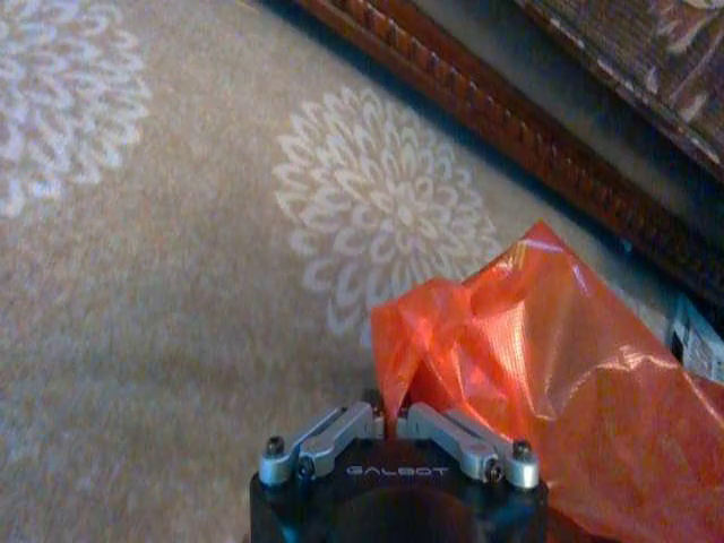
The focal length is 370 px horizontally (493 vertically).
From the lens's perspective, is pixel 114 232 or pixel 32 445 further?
pixel 114 232

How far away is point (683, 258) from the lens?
845mm

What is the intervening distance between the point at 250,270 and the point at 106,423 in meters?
0.186

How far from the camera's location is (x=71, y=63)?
1.463 feet

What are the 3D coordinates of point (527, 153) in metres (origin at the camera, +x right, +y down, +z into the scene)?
(0.309, -0.178, 0.705)

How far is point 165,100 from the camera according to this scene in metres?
0.487

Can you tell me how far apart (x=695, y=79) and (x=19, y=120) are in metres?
0.848

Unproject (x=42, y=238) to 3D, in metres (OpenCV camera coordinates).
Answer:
(-0.323, -0.029, 0.364)

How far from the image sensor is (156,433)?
1.137ft

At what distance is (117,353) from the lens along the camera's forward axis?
0.356 meters

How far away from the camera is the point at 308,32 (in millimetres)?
671

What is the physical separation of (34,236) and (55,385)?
119 millimetres

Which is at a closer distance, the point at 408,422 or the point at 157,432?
the point at 408,422

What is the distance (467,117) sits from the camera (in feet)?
2.203

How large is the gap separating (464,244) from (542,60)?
0.264 meters

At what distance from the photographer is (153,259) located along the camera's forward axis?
15.89 inches

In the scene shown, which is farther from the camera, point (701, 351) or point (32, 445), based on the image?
point (701, 351)

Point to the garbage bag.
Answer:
(543, 373)
